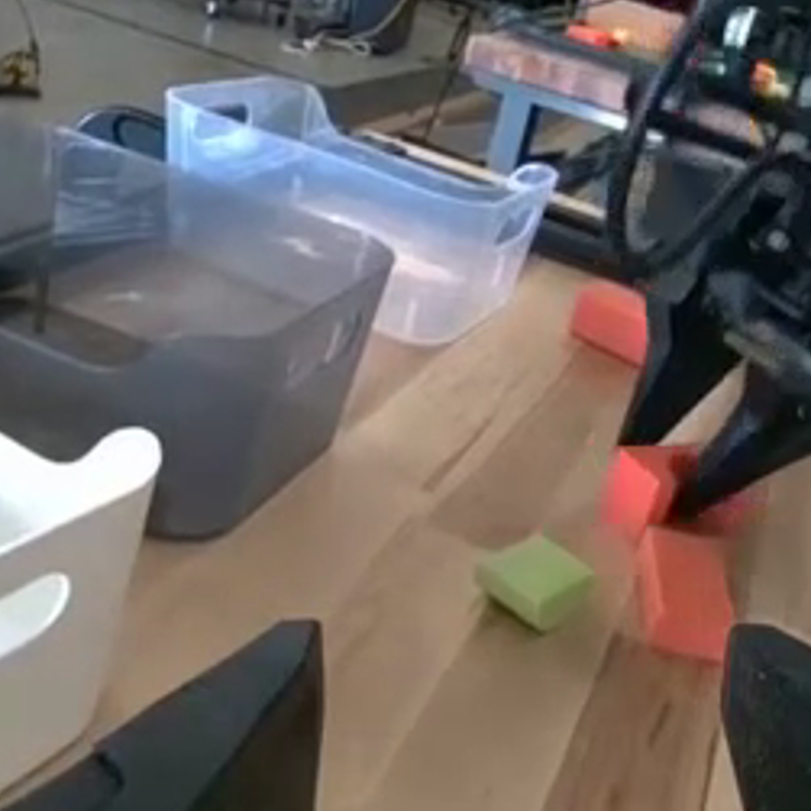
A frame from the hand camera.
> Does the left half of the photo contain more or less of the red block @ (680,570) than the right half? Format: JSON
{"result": "less"}
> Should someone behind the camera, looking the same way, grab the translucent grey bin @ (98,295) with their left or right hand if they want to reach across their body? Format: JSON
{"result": "right"}
